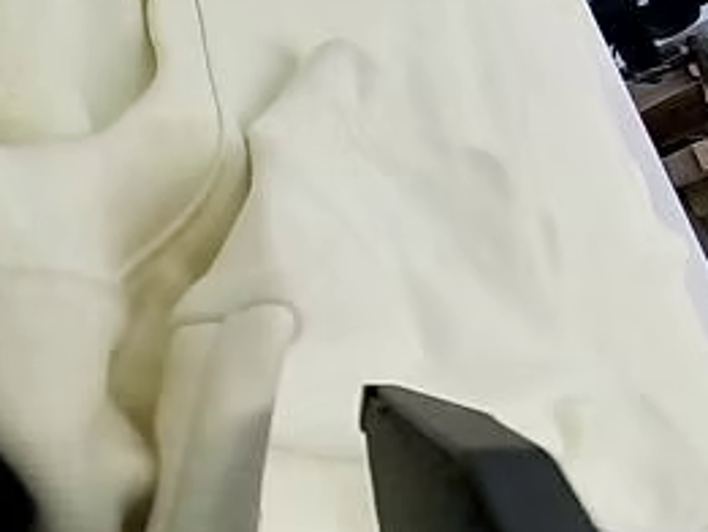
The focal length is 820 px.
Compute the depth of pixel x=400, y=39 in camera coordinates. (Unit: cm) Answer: 26.0 cm
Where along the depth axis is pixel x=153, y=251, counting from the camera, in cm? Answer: 11.3 cm
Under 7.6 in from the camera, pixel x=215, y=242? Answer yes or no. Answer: Yes
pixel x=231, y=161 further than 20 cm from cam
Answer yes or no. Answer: No
